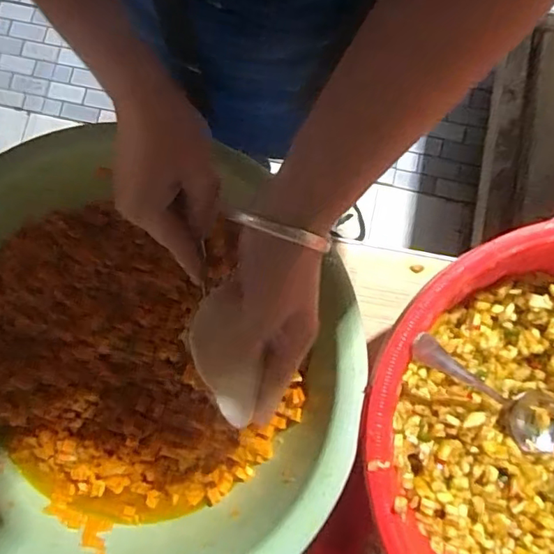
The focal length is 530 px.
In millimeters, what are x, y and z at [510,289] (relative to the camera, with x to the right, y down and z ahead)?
(187, 9, 458)

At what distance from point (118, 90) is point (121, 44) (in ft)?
0.090

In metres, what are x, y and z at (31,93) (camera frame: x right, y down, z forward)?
(-0.629, -0.468, 1.262)

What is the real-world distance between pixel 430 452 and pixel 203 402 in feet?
0.621

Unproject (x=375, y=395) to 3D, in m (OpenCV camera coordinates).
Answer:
(0.067, 0.083, 0.391)

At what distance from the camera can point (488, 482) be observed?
46.5 centimetres

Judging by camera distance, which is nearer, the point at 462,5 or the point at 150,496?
the point at 462,5

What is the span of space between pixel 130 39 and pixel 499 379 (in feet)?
1.294

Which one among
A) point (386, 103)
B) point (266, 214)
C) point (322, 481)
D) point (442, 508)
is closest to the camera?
point (386, 103)

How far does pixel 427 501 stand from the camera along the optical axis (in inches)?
17.99

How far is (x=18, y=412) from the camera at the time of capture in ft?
1.446

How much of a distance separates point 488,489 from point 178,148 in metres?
0.373

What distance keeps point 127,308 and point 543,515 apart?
0.383 meters

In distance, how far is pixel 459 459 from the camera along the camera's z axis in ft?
1.532

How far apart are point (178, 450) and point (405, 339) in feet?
0.680

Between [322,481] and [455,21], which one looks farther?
[322,481]

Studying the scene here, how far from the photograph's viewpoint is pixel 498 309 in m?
0.474

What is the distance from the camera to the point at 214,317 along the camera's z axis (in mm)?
339

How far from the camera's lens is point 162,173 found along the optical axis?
31.1cm

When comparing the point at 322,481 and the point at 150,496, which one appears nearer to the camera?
the point at 322,481

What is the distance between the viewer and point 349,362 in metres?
0.400

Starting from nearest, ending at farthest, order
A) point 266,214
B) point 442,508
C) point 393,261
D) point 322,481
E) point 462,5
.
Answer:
point 462,5
point 266,214
point 322,481
point 442,508
point 393,261

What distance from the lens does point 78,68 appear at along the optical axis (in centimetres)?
129.1
